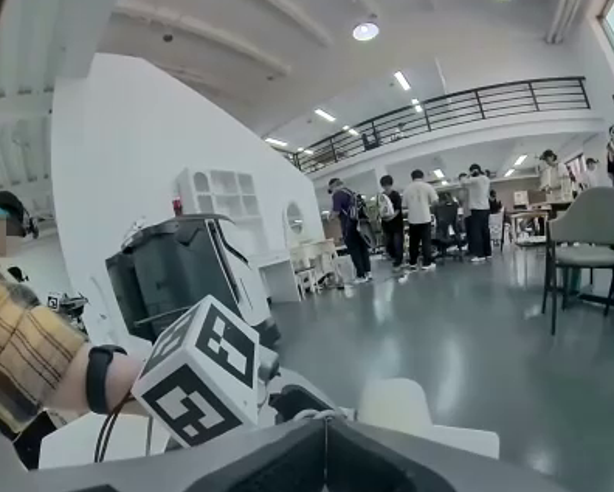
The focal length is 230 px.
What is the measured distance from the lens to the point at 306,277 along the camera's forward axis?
9.887 ft

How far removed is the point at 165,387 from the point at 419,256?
3268 mm

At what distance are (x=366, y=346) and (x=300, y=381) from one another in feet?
3.853

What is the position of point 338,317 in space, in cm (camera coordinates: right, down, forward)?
(25.9, 58.5, 185.2)

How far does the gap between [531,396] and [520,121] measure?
14.408 ft

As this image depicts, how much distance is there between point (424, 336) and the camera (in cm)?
118.1

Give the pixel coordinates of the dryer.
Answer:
(396, 404)

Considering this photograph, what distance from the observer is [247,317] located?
134.2cm

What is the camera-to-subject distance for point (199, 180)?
2.411 m

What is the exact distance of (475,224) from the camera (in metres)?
2.616

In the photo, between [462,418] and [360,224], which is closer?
[462,418]

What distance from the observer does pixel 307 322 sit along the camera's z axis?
192.4 cm

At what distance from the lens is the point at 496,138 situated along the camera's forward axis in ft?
10.229

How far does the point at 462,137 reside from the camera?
11.190 ft

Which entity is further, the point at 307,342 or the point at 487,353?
the point at 307,342

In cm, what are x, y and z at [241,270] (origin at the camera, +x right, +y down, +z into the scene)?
(-41.9, 14.8, 147.4)

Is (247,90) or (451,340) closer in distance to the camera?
(451,340)

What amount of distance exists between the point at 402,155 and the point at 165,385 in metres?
4.508
